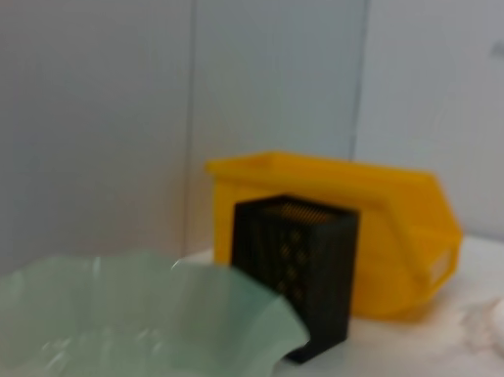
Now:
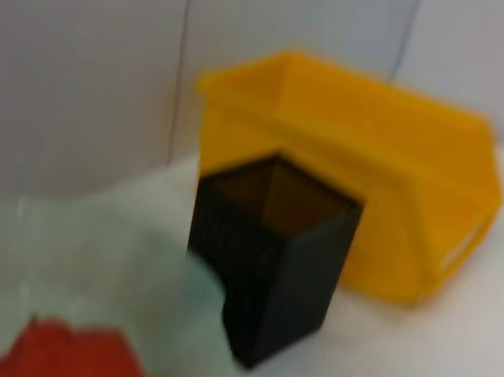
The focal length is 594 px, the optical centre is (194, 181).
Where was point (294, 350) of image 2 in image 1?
[328, 351]
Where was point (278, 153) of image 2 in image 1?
[284, 195]
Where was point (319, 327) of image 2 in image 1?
[345, 339]
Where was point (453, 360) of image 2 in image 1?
[459, 348]
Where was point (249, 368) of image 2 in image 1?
[299, 363]
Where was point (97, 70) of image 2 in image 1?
[126, 167]
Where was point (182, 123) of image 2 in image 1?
[189, 219]
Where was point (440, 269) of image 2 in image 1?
[429, 273]
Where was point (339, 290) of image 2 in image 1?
[351, 317]
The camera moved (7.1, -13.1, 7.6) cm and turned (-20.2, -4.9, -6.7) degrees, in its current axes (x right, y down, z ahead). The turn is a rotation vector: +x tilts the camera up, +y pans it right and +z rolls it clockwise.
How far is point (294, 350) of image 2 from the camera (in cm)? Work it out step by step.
Same point in image 1: (328, 351)
Lens distortion: small
Without the rotation = (328, 351) rotated by (20.2, 4.9, 6.7) degrees = (368, 156)
Parallax in y = 156 − 350 = -194 px
Pixels from centre = 156 − 181 = -25 px
Depth = (focal length × move down − pixels from centre × move ahead) / parallax = (594 × (-13.1) − (-25) × 7.6) / (-194) = (-7781.4 − (-190)) / (-194) = -7591.4 / (-194) = 39.1 cm
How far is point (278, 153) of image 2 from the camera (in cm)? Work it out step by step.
Same point in image 1: (284, 195)
Lens distortion: small
Without the rotation = (284, 195) rotated by (20.2, 4.9, 6.7) degrees = (354, -8)
Parallax in y = -8 − 153 = -161 px
Pixels from centre = -8 − 181 = -189 px
Depth = (focal length × move down − pixels from centre × move ahead) / parallax = (594 × (-13.1) − (-189) × 7.6) / (-161) = (-7781.4 − (-1436.4)) / (-161) = -6345 / (-161) = 39.4 cm
